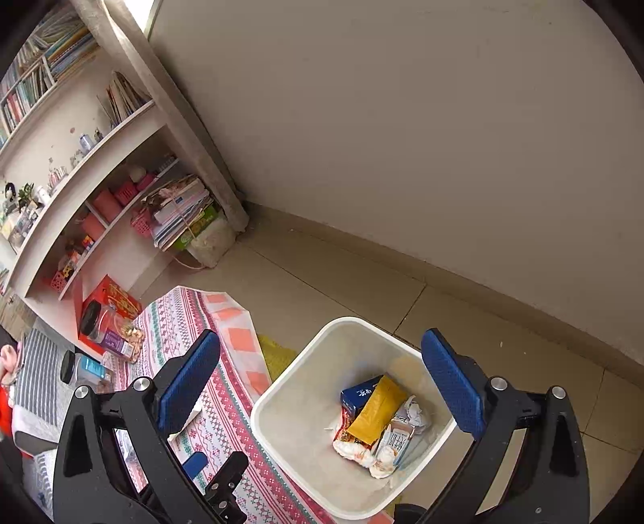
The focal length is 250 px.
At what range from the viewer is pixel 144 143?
35.15 inches

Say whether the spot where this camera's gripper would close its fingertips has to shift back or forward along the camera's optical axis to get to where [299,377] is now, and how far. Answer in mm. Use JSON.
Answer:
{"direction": "forward", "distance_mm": 211}

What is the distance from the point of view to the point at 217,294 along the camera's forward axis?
687 mm

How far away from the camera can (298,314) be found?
0.728 metres

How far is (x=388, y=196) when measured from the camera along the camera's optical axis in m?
0.506

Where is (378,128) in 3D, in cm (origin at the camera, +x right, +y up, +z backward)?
(10.0, 23.8, -38.6)

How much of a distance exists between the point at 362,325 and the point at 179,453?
15.38 inches

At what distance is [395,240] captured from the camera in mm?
599

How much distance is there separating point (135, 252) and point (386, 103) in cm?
143.2

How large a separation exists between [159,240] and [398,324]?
954 millimetres

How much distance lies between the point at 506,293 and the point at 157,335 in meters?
0.800

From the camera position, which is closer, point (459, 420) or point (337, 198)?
point (459, 420)

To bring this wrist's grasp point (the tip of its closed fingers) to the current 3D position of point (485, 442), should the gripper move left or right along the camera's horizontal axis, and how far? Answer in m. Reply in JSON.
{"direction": "right", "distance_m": 0.041}

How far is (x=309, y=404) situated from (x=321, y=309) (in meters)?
0.338

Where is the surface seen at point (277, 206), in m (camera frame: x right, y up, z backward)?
(-0.178, 0.223, -0.951)

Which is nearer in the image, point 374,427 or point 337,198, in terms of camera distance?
point 374,427

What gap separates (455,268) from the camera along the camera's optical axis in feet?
1.653

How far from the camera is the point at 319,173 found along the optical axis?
0.612 metres

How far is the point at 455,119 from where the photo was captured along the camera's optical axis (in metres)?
0.271

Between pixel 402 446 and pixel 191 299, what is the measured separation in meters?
0.599

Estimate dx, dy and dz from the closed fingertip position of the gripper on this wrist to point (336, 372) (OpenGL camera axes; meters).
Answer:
(0.024, -0.156, -0.278)

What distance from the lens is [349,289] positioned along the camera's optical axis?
718mm

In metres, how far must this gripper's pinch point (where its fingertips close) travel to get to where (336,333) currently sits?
0.239

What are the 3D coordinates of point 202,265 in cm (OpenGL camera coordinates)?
(-56.7, -1.2, -108.2)

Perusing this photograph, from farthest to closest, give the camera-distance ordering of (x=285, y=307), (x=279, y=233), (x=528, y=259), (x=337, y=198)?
(x=279, y=233)
(x=285, y=307)
(x=337, y=198)
(x=528, y=259)

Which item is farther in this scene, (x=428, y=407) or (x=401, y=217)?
(x=401, y=217)

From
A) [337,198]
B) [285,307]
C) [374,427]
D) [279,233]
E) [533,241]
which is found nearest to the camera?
[533,241]
